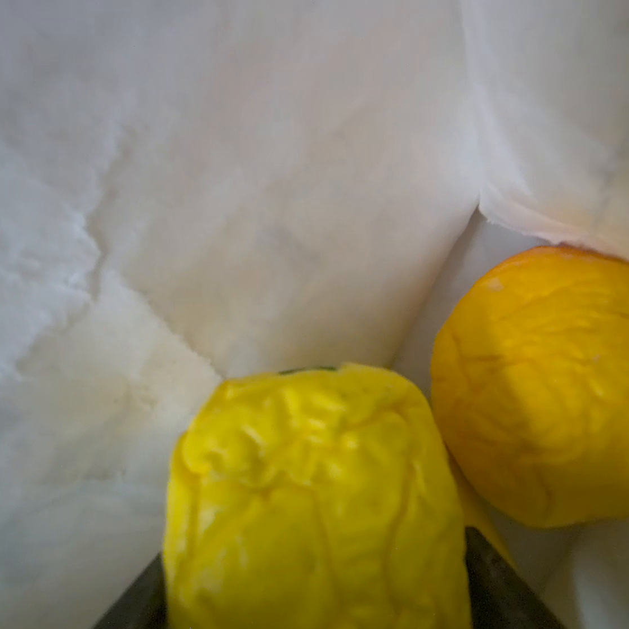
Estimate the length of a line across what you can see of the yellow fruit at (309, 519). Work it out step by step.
Physical size ≈ 5.6 cm
Endpoints: (166, 519), (465, 519)
Size in the image = 465 - 166 = 299 px
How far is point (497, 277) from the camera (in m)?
0.106
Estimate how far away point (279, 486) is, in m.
0.065
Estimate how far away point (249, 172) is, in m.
0.074
